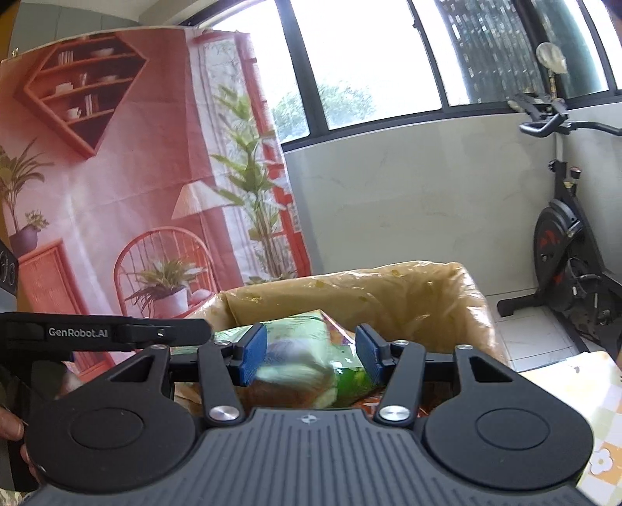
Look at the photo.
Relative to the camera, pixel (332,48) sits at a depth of 4 ft.
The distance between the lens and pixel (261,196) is 4 ft.
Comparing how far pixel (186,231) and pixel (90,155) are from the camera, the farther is pixel (186,231).
